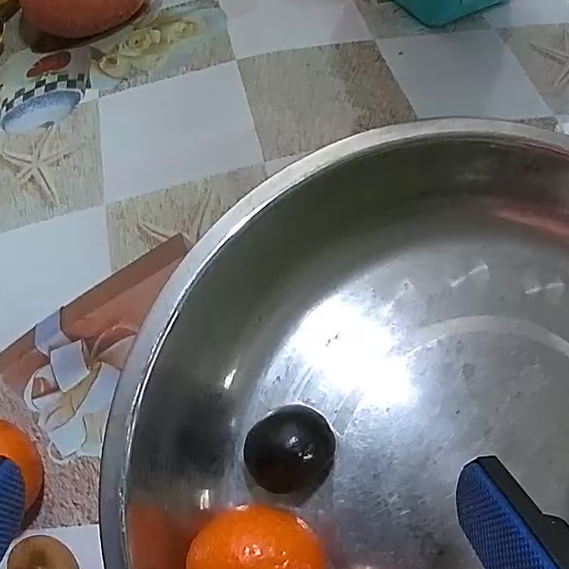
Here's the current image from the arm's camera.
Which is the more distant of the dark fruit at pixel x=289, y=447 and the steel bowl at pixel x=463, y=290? the steel bowl
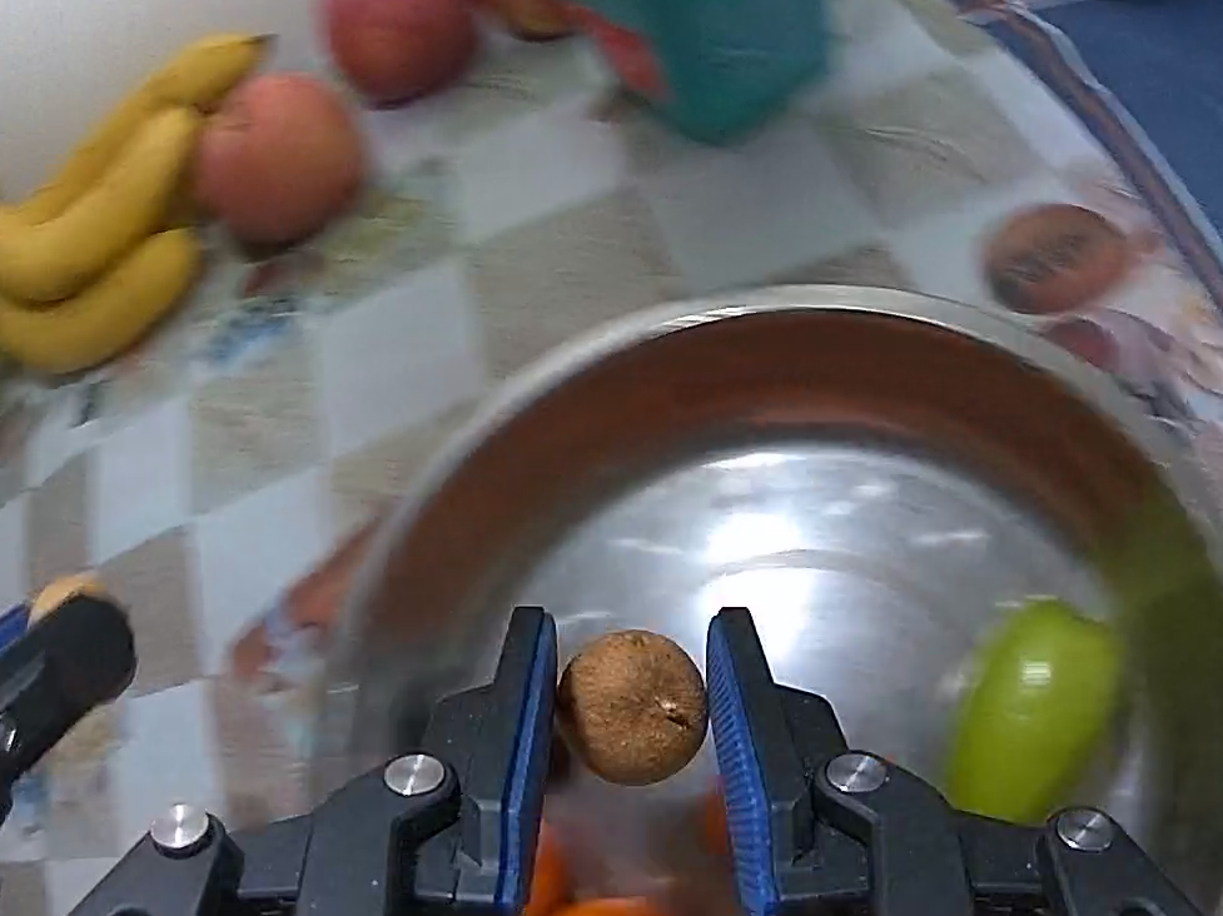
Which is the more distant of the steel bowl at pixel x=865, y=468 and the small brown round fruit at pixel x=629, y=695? the steel bowl
